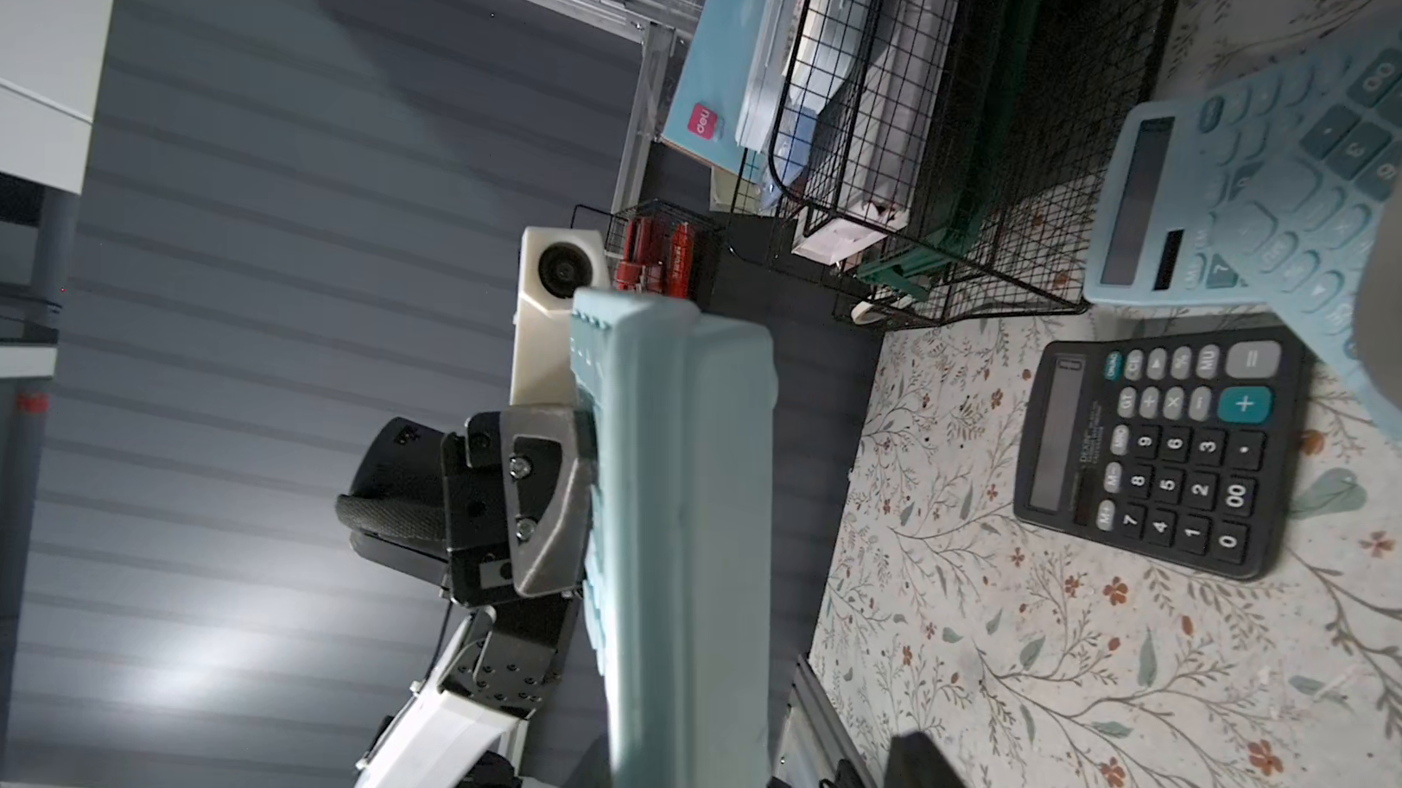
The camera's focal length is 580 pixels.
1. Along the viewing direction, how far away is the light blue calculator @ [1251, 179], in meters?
0.302 m
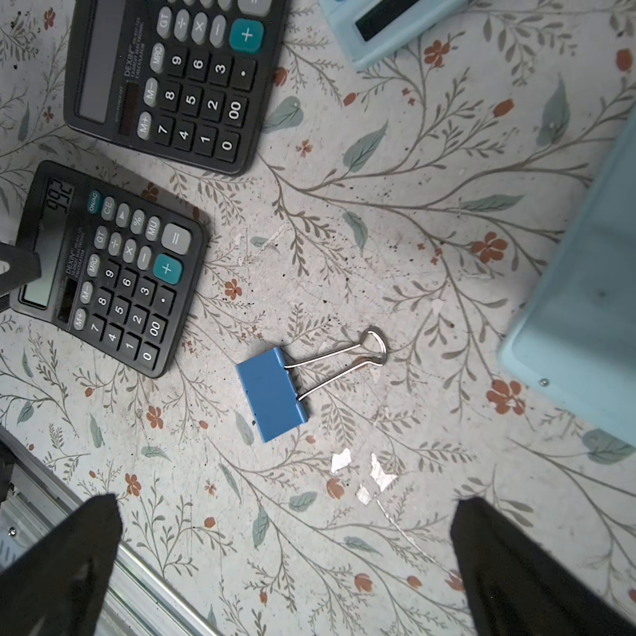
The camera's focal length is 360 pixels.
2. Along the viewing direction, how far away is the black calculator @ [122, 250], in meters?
0.281 m
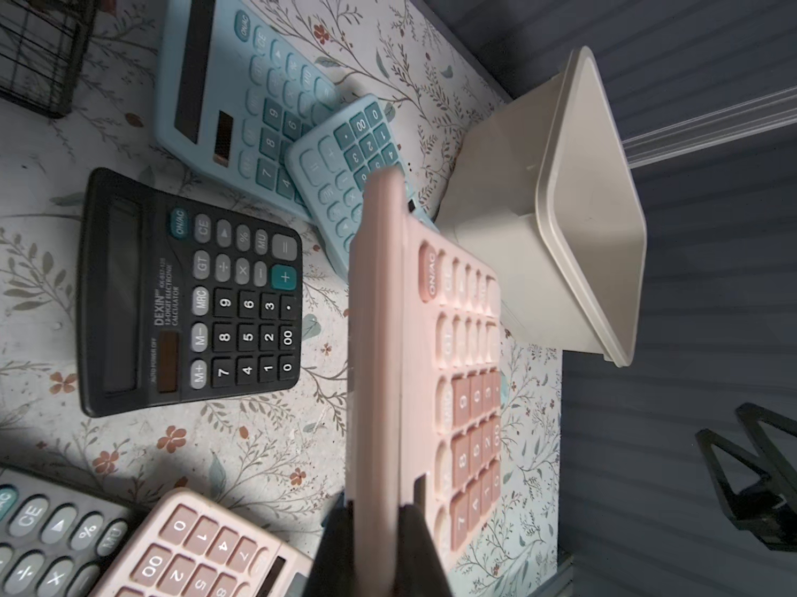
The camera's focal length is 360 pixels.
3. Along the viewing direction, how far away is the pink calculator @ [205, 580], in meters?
0.222 m
